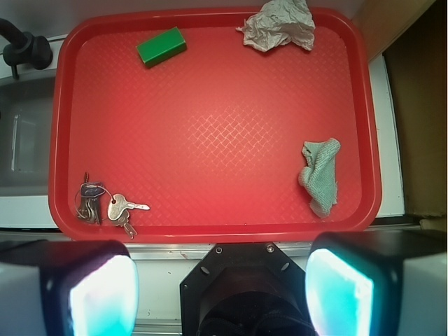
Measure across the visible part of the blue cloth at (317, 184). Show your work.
Real size ≈ 9.6 cm
Edge pixels: (316, 214), (320, 142)
Size in the image = √((320 − 316)² + (214 − 142)²) = 72 px
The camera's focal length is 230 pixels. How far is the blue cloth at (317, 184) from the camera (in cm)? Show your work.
Distance from the camera = focal length × real size ÷ size in the image = 230 × 9.6 ÷ 72 = 30.7 cm
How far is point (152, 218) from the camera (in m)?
0.306
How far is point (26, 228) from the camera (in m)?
0.327
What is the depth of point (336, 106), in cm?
32.0
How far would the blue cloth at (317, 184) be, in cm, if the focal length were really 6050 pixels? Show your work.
Distance from the camera = focal length × real size ÷ size in the image = 6050 × 9.6 ÷ 72 = 806.7 cm
